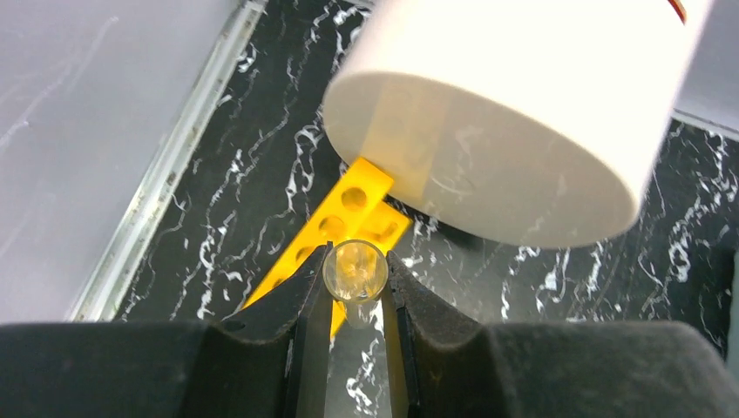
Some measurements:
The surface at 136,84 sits 14.6 inches from the camera.
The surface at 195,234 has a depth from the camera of 15.6 inches.
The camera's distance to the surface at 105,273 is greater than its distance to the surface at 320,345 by 11.6 inches.
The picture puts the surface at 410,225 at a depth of 16.3 inches.
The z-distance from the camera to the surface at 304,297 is 3.8 inches.
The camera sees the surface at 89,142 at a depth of 13.4 inches.
